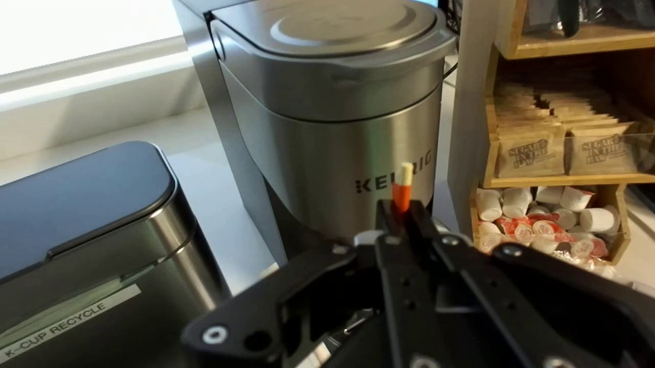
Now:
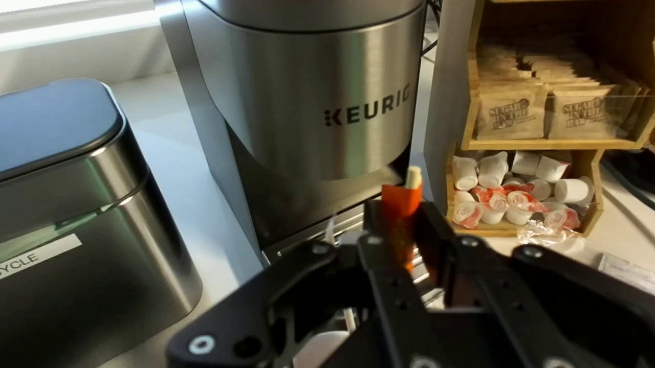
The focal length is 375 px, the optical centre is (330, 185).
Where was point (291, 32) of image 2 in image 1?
[324, 121]
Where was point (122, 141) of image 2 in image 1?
[175, 200]
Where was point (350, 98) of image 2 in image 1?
[377, 169]
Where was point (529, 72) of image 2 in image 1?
[547, 110]
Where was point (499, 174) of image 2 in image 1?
[523, 204]
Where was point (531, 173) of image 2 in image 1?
[556, 202]
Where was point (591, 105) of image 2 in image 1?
[610, 142]
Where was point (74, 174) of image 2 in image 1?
[136, 234]
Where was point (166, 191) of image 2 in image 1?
[204, 226]
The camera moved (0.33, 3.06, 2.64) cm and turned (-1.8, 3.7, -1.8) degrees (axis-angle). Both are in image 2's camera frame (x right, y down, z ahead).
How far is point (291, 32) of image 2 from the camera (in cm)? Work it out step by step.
In image 1: (324, 121)
Lens distortion: small
Corrected for the turn = (324, 121) rotated by (1.8, -3.7, 1.8) degrees = (302, 108)
Shift in y = 108 - 32 = 76 px
Pixels from centre = 108 - 185 = -77 px
Depth = (focal length * move down - pixels from centre * move ahead) / shift = (375 * 3.06 - (-77) * 2.64) / 76 = (1147.5 - (-203.28)) / 76 = 1350.78 / 76 = 17.8 cm
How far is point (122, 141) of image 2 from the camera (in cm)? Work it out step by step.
In image 1: (175, 200)
Lens distortion: small
Corrected for the turn = (175, 200) rotated by (1.8, -3.7, 1.8) degrees = (146, 183)
Shift in y = 183 - 141 = 42 px
Pixels from centre = 183 - 185 = -2 px
Depth = (focal length * move down - pixels from centre * move ahead) / shift = (375 * 3.06 - (-2) * 2.64) / 42 = (1147.5 - (-5.28)) / 42 = 1152.78 / 42 = 27.4 cm
